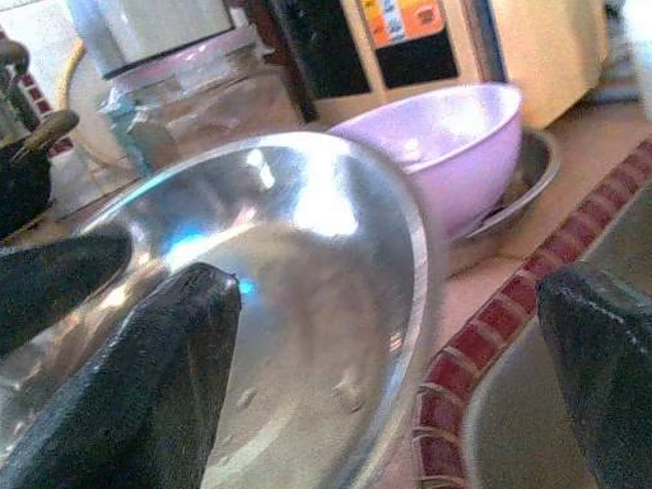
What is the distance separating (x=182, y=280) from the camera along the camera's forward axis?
0.09 meters

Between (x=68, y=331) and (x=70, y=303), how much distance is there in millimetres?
11

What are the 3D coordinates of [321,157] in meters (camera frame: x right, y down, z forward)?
(-0.001, -0.029, 0.169)

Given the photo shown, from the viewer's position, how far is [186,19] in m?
0.39

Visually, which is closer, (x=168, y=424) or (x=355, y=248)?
(x=168, y=424)

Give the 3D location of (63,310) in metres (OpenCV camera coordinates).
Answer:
(-0.093, 0.023, 0.184)

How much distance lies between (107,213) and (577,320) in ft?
0.59

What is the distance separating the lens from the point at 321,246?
171 millimetres

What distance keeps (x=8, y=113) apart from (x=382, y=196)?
54.2 cm

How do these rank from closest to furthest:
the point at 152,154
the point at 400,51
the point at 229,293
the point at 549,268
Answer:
the point at 229,293, the point at 549,268, the point at 400,51, the point at 152,154

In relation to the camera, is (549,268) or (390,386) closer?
(390,386)

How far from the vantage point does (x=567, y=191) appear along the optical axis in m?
0.30

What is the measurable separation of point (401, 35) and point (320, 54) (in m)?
0.10

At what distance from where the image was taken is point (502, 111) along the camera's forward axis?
278mm

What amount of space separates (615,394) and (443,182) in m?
0.17

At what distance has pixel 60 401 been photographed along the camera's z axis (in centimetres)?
6.3

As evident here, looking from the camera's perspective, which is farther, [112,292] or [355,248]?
[112,292]

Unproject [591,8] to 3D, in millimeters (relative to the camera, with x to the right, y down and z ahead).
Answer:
(193, -172, 361)

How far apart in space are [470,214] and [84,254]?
0.562 feet

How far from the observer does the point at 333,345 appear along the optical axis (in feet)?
0.50

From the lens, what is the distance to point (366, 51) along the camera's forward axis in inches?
15.47

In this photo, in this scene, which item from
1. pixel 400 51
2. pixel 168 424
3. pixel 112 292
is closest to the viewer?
pixel 168 424

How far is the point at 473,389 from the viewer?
0.21m
